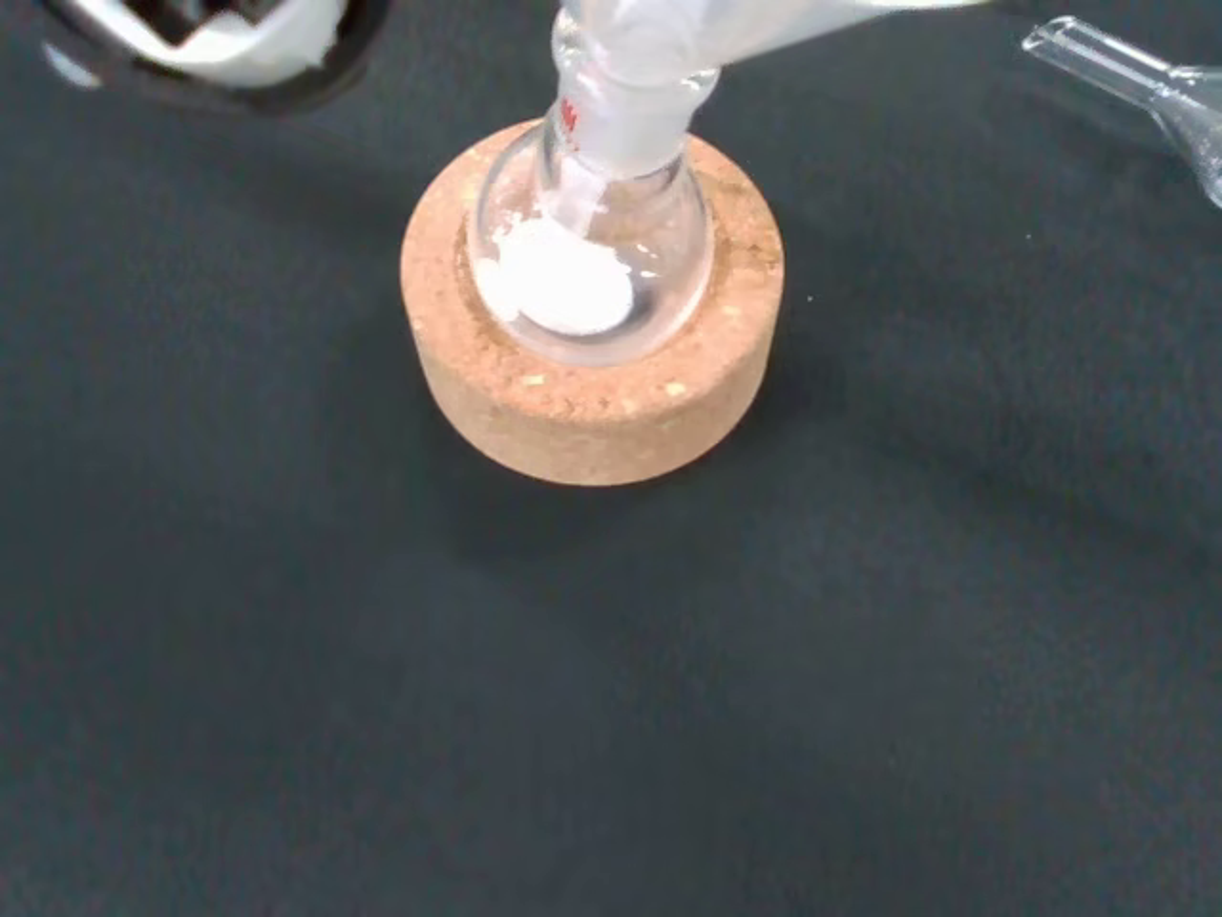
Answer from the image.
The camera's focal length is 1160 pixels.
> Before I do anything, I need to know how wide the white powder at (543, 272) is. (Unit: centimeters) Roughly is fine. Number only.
2
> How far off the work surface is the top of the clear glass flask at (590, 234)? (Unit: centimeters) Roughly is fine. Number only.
8
